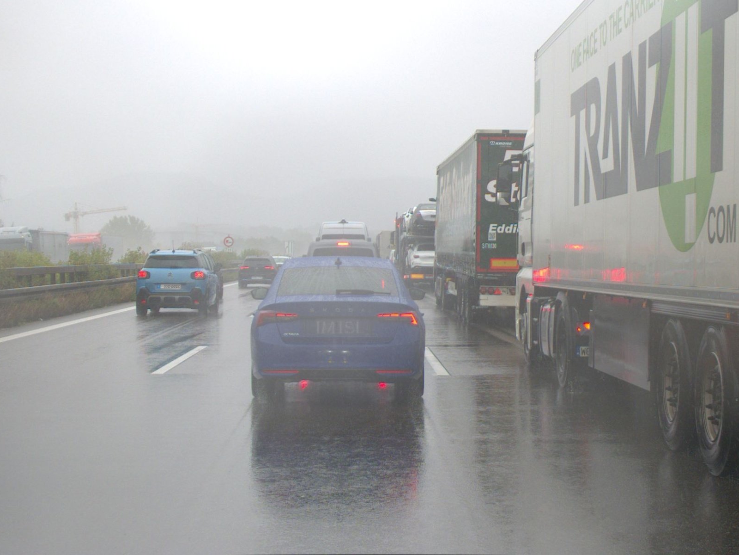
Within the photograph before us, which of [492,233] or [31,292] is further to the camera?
[31,292]

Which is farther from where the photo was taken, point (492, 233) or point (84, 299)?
point (84, 299)

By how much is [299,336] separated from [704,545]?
29.5 feet

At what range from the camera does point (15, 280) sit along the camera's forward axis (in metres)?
33.2

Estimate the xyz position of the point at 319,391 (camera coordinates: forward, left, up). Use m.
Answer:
(15.02, 0.47, -1.07)

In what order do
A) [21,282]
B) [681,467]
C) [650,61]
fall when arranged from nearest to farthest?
[681,467] < [650,61] < [21,282]

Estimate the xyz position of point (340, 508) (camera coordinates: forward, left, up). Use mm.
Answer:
(14891, 270, -2155)

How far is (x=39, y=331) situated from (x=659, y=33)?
1936 cm

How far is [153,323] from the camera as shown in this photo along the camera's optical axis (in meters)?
37.2

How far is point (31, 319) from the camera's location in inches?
1309

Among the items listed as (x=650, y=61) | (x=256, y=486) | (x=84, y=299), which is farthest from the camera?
(x=84, y=299)

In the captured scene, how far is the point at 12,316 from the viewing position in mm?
31690

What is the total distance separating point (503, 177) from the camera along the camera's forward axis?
102 feet

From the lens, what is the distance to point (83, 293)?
40.9 m

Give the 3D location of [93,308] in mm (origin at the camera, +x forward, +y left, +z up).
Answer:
(40188, 6999, -781)

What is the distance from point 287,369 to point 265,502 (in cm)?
125

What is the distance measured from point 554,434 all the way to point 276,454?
16.6 meters

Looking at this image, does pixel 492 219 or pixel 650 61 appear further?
pixel 492 219

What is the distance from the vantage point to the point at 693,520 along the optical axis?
613 cm

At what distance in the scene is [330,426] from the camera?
1487 centimetres

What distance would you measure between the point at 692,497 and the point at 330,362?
8832mm

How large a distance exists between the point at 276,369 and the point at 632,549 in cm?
891

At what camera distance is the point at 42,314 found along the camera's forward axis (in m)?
34.8
